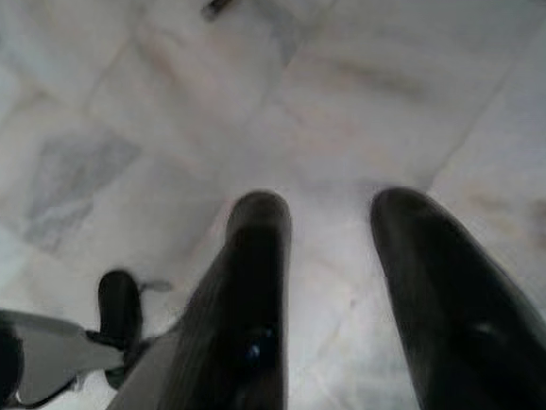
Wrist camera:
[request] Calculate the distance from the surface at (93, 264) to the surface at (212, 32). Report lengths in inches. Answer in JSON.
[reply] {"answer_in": 17.9}
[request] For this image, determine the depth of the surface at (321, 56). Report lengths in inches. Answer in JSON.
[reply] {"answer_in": 25.7}
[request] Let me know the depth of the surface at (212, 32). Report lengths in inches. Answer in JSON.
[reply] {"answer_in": 26.2}
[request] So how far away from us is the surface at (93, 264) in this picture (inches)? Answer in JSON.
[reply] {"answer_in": 25.8}
